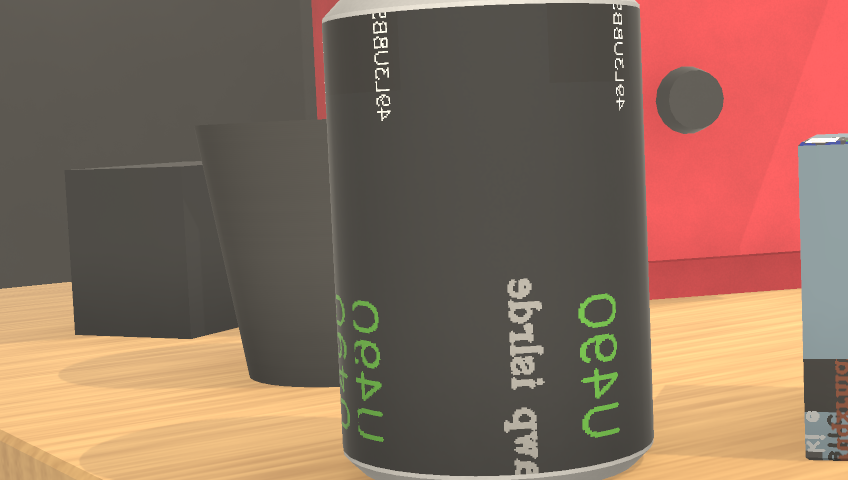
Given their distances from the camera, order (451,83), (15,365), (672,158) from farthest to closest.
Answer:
1. (672,158)
2. (15,365)
3. (451,83)

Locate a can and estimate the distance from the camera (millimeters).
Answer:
(489,237), 309 millimeters

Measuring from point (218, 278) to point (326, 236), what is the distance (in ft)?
0.522

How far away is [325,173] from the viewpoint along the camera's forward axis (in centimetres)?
44.1

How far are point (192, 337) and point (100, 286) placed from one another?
4.9 cm

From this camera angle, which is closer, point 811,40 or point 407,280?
point 407,280

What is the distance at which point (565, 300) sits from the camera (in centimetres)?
31.3

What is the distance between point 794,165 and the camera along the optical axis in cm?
63.5

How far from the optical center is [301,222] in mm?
446

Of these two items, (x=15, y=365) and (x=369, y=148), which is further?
(x=15, y=365)

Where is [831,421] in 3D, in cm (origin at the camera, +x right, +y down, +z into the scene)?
(9.3, 4.1, 33.2)

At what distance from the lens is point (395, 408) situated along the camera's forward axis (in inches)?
12.61

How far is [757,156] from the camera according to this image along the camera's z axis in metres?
0.631

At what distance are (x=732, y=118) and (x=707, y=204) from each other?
38mm

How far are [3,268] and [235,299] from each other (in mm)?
549

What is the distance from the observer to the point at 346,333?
1.094 feet

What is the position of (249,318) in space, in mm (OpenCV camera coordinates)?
(-56, 25, 466)

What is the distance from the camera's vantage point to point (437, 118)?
30.9 cm
